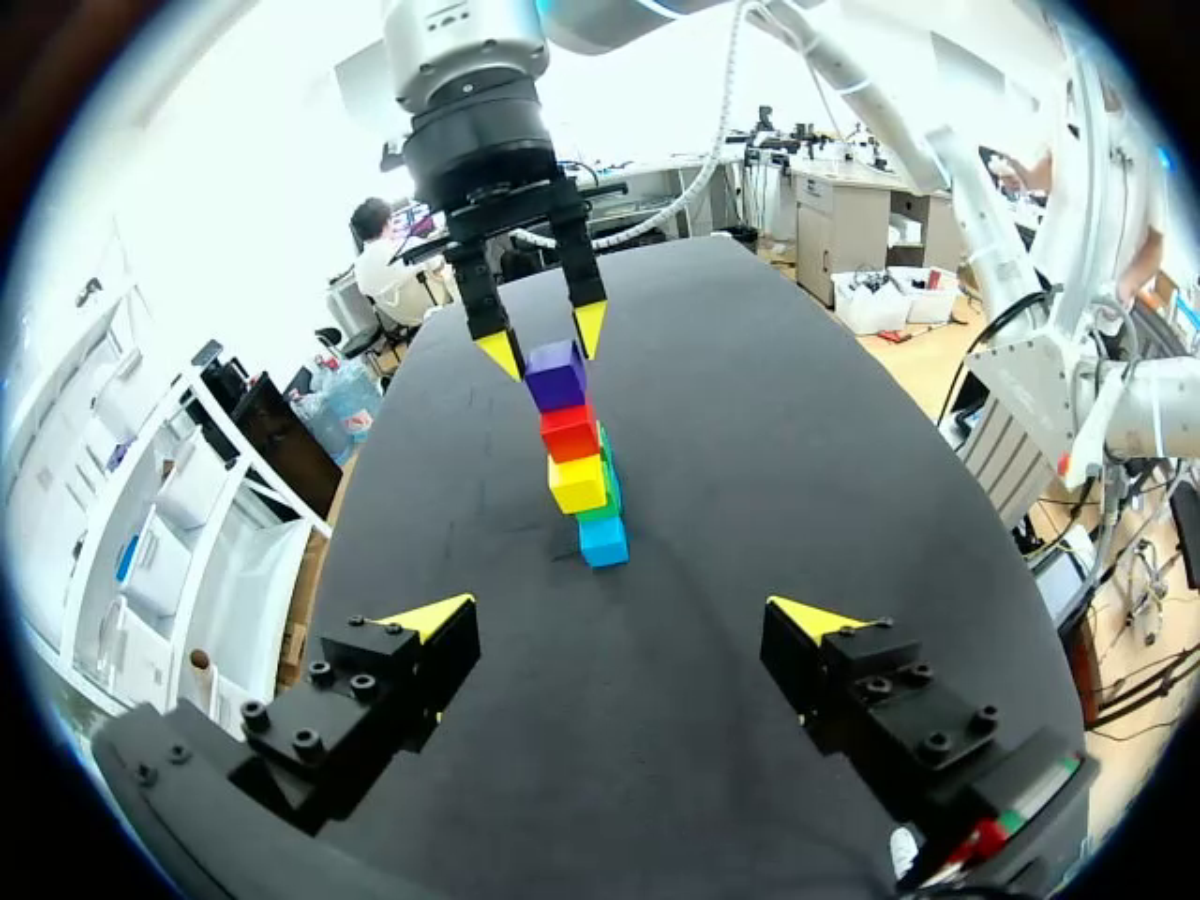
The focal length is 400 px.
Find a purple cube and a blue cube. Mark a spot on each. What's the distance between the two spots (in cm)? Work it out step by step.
Purple cube: at (555, 375), depth ≈ 22.6 cm
Blue cube: at (602, 535), depth ≈ 28.0 cm
Offset across the image ≈ 10.6 cm
Depth offset = 28.0 - 22.6 = 5.4 cm
Straight-line distance = sqrt(offset across the image^2 + depth offset^2) = sqrt(10.6^2 + 5.4^2) = 11.9 cm
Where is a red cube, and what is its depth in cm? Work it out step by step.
Position in the image: (569, 430)
Edge pixels: (544, 440), (596, 427)
Size in the image = sqrt((596 - 544)^2 + (440 - 427)^2) = 54 px
Real size ≈ 3.3 cm
Depth = focal length * real size / size in the image = 400 * 3.3 / 54 = 24.4 cm
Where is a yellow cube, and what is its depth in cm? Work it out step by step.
Position in the image: (576, 482)
Edge pixels: (550, 486), (604, 482)
Size in the image = sqrt((604 - 550)^2 + (486 - 482)^2) = 54 px
Real size ≈ 3.4 cm
Depth = focal length * real size / size in the image = 400 * 3.4 / 54 = 25.2 cm
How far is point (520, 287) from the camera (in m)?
0.737
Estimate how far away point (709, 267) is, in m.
0.630
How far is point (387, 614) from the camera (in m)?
0.296
